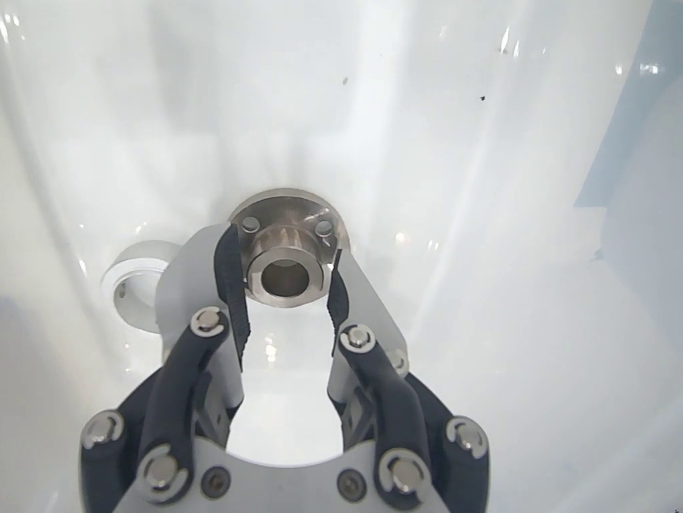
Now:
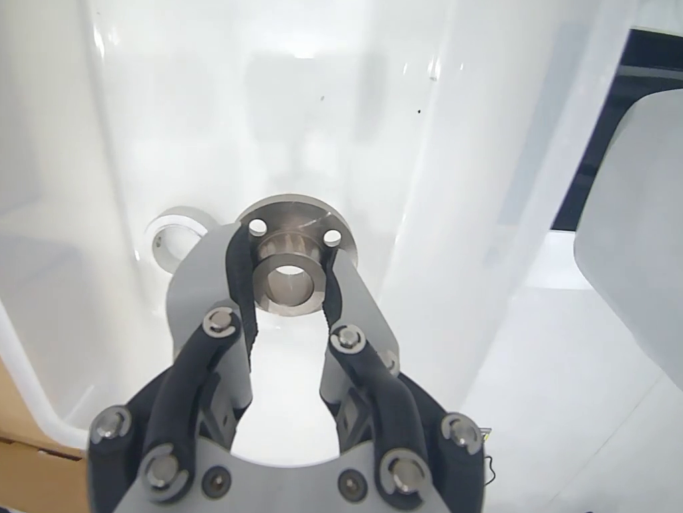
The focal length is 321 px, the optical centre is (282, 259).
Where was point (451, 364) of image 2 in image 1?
[486, 390]
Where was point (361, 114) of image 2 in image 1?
[399, 103]
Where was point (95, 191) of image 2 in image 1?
[24, 228]
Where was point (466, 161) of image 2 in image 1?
[533, 163]
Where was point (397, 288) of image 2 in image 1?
[432, 319]
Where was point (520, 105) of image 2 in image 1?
[603, 89]
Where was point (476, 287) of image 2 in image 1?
[525, 309]
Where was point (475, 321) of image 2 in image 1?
[518, 345]
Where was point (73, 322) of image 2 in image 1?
[20, 398]
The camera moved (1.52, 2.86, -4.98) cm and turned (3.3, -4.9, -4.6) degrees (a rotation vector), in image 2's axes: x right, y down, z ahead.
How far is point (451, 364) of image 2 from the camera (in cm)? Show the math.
In image 1: (486, 390)
Lens distortion: too large to triangulate
Estimated depth ≈ 23.3 cm
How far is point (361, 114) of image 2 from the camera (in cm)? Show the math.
In image 1: (399, 103)
Lens distortion: small
Corrected for the turn = (399, 103) rotated by (-3.3, 4.9, 4.6) degrees = (439, 131)
Disparity in x = 439 − 361 = 78 px
Pixels from centre = 439 − 282 = 157 px
Depth = (focal length × move right − pixels from centre × move ahead) / disparity = (321 × 1.52 − 157 × (-4.98)) / 78 = (487.92 − (-781.86)) / 78 = 1269.78 / 78 = 16.3 cm
